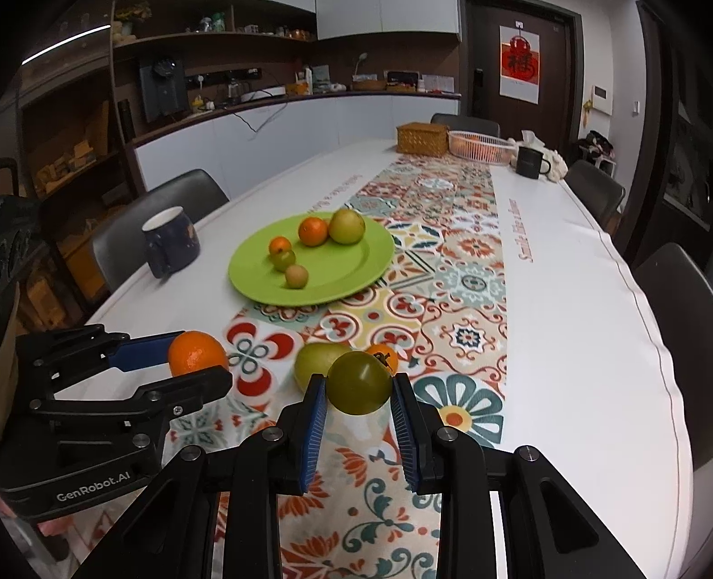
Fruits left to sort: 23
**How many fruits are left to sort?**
23 fruits

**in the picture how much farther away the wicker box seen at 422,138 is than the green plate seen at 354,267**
approx. 46 centimeters

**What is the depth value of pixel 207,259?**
approx. 40 centimeters

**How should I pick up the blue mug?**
Grip it gently by the handle or around its body and keep it upright in case there is liquid inside.

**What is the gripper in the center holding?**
A round, dark green fruit

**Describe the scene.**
A long white table with a colorful patterned runner stands in a room with shelves and cabinets. On it are a green plate of fruit, mugs and baskets, with dark chairs around it. Black grippers reach in from the near side, and a red and white hanging decorates the dark door at the back.

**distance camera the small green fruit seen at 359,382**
approx. 10 centimeters

